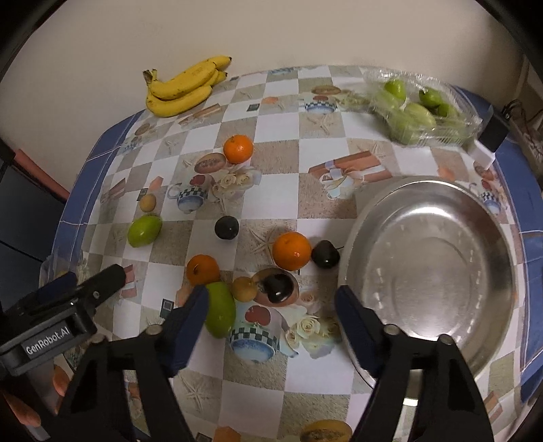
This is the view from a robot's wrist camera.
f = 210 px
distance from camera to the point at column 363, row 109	0.27 m
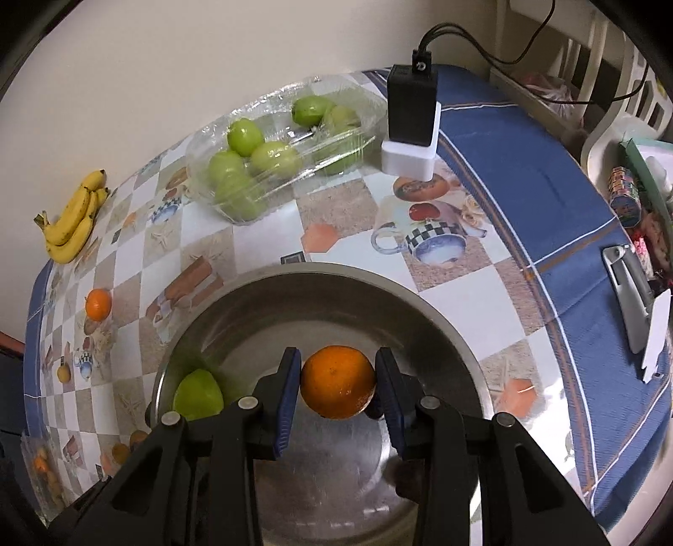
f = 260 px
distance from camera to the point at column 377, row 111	0.19 m
